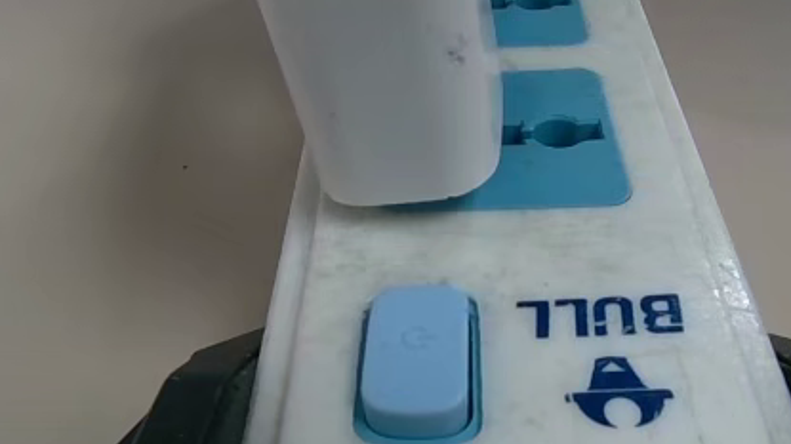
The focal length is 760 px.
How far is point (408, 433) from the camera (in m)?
0.07
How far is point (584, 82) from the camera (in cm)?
11.1
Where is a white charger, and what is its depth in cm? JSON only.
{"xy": [372, 31], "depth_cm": 7.5}
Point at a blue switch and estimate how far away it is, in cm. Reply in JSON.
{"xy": [418, 361], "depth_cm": 7.6}
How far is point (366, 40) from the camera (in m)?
0.08
